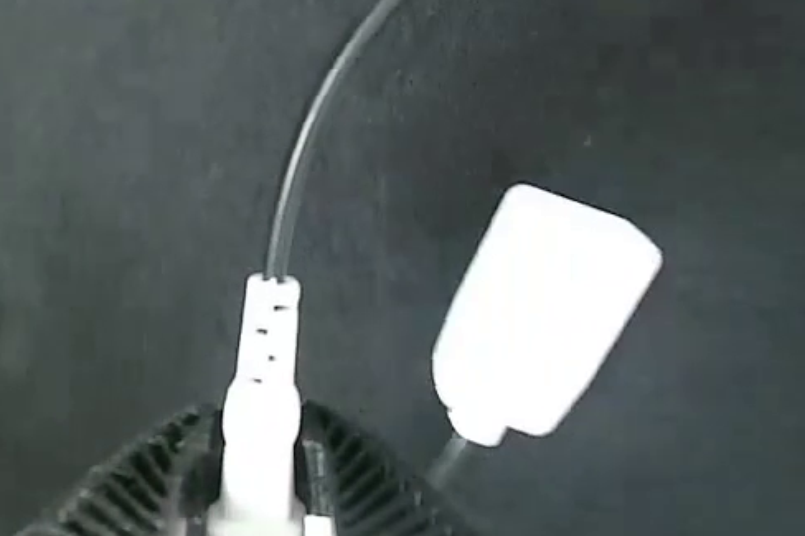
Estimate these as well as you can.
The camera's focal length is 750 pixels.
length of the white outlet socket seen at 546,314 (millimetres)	60
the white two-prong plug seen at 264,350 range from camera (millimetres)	133
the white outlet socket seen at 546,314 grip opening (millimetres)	34
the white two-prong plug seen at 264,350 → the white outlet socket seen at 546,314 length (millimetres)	63
